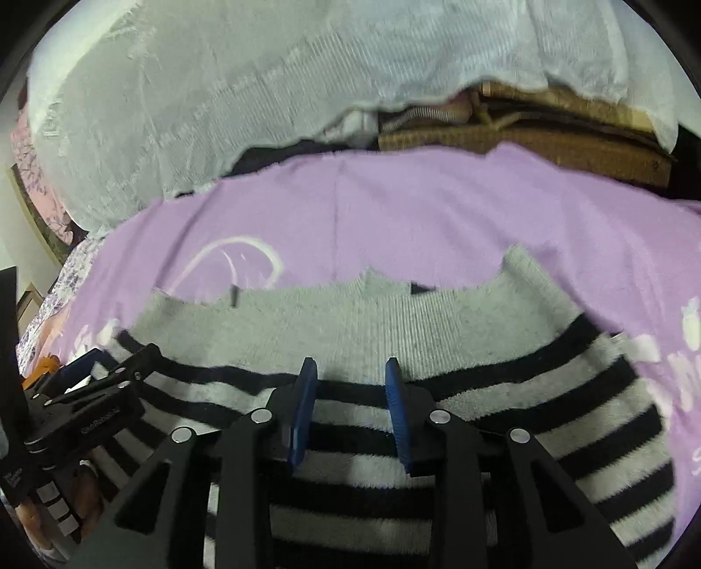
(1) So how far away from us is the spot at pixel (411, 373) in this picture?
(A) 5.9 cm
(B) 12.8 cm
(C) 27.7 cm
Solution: B
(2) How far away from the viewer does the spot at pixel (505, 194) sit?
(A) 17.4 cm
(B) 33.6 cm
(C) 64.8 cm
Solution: A
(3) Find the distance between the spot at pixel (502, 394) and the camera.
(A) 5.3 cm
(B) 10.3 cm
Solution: B
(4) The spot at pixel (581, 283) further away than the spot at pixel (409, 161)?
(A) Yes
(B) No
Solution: B
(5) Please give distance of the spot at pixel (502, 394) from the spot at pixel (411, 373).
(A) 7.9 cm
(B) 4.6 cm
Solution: B
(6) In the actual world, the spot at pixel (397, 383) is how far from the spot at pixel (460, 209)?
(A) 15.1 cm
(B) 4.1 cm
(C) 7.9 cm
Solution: A
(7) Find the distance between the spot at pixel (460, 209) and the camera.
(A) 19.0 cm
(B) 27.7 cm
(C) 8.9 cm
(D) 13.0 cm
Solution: A
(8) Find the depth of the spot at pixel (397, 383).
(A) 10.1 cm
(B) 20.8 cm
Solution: A
